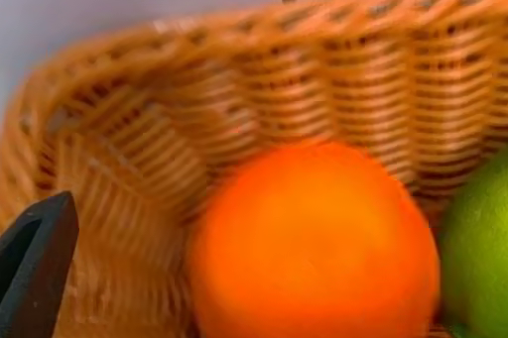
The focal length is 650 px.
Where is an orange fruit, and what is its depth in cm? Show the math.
Position in the image: (315, 274)
Edges: (192, 288), (436, 250)
Apparent size = √((436 - 192)² + (288 - 250)²) = 247 px
True size ≈ 6.7 cm
Depth = focal length · true size / apparent size = 650 · 6.7 / 247 = 17.6 cm
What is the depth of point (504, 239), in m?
0.171
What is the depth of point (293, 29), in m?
0.174
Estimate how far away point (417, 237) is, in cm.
17.3
